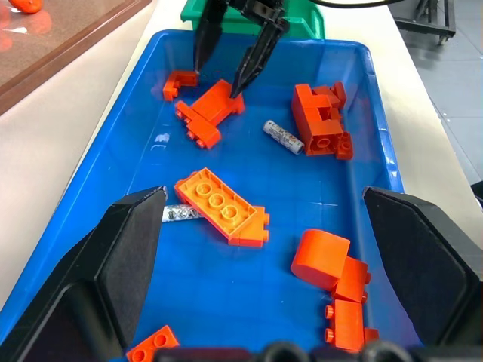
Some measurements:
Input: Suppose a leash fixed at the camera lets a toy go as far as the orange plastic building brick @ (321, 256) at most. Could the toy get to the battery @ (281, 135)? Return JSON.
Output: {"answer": "no"}
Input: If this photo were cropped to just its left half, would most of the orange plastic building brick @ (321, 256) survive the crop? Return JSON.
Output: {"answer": "no"}
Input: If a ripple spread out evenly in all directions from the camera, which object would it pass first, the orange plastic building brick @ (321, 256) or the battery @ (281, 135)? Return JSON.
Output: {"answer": "the orange plastic building brick"}
